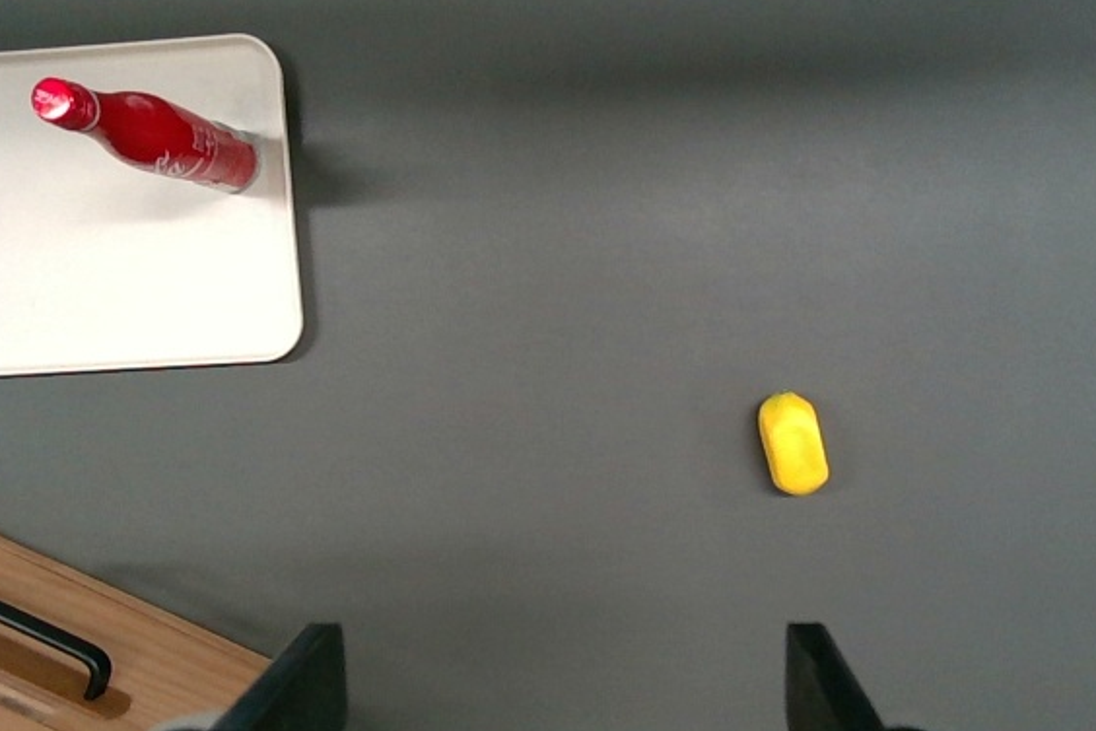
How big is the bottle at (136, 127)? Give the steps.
Actual span ≈ 17.1 cm
Opposite edges: (38, 83), (251, 178)
Span in the image = √((251 − 38)² + (178 − 83)²) = 233 px
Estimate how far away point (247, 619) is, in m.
0.65
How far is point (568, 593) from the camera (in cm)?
63.7
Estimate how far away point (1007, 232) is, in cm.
59.3
